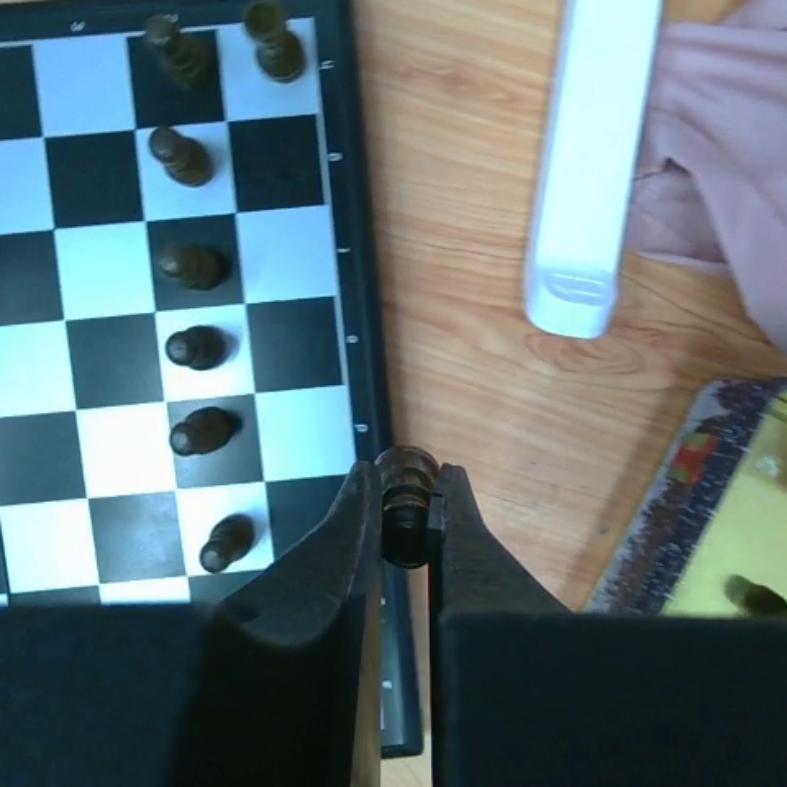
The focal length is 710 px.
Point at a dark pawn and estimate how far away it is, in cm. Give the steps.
Pixel: (227, 548)
Edges: (203, 567), (250, 521)
Apparent size = √((250 - 203)² + (567 - 521)²) = 66 px
Physical size ≈ 2.2 cm
Distance from the camera = focal length × physical size / apparent size = 710 × 2.2 / 66 = 23.7 cm
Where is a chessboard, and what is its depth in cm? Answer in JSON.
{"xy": [66, 286], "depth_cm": 24.3}
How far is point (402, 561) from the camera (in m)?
0.10
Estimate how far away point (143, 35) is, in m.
0.24
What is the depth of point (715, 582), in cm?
27.4
